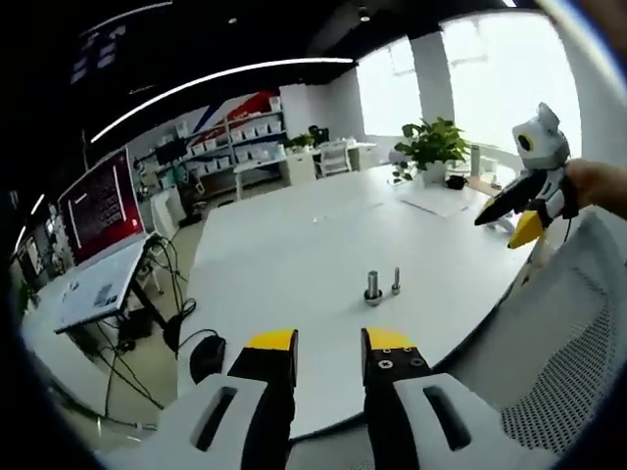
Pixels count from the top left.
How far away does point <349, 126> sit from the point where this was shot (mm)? About 4708 mm.
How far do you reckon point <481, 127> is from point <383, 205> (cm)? About 252.7 cm.
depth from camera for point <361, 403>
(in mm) About 216 mm.
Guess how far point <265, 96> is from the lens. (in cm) About 437.0 cm.
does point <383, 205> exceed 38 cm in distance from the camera Yes.
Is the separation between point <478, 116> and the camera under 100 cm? No.
